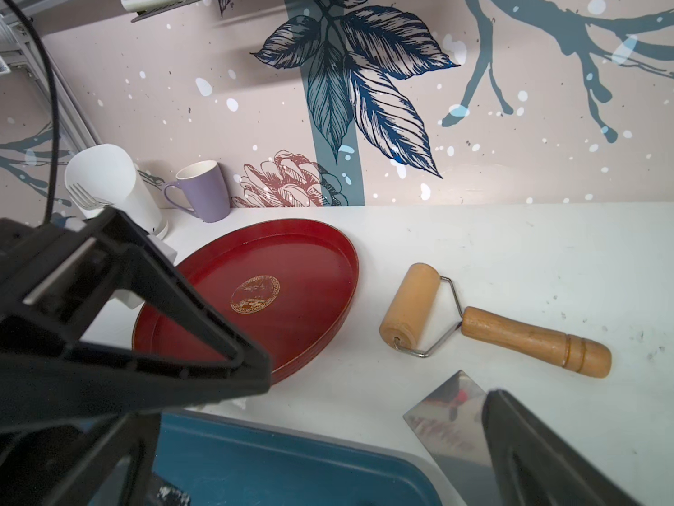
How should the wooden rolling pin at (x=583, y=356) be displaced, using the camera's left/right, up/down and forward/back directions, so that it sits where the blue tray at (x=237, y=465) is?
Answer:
left 0.29 m, down 0.09 m and forward 0.00 m
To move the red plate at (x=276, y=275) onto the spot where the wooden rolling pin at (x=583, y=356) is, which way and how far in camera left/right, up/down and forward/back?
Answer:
right 0.30 m, down 0.04 m and back 0.20 m
